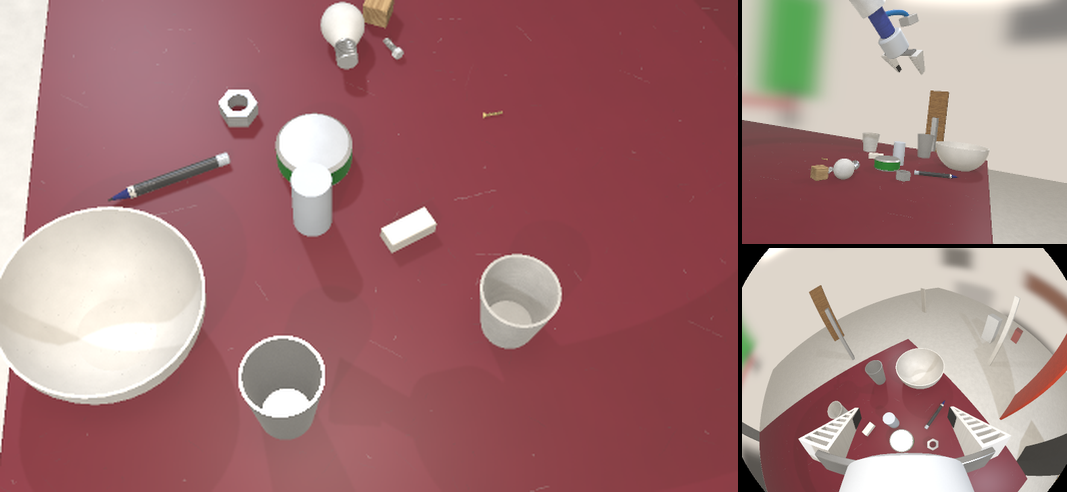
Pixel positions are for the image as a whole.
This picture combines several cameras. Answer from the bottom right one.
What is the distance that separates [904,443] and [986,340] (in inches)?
94.21

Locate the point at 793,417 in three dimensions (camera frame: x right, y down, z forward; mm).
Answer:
(-727, 306, 453)

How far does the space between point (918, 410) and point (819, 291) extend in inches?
111.97

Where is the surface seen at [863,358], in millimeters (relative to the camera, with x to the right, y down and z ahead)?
(-738, -207, 1966)

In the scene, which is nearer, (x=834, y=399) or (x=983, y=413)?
(x=834, y=399)

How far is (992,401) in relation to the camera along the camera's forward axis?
46.06 inches

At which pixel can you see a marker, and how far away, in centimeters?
(935, 416), 39.9 centimeters

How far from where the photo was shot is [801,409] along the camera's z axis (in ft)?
1.60

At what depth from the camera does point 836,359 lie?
2.08 metres

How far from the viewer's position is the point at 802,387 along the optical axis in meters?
1.77

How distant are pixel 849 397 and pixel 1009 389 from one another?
197.7 cm

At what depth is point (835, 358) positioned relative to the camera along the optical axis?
6.946ft

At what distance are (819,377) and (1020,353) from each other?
4.23m

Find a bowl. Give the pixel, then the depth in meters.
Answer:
[920,368], 0.556 meters

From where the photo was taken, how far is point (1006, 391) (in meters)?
1.19

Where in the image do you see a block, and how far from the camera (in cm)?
(868, 428), 39.2 cm

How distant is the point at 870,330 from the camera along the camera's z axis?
253.6 cm

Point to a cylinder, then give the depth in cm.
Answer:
(890, 419), 34.7 cm

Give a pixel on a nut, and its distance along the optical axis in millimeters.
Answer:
(935,447), 320 millimeters

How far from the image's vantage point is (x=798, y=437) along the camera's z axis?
375 millimetres

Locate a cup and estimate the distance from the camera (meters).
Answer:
(874, 368), 0.524 meters

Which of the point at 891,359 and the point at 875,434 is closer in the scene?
the point at 875,434
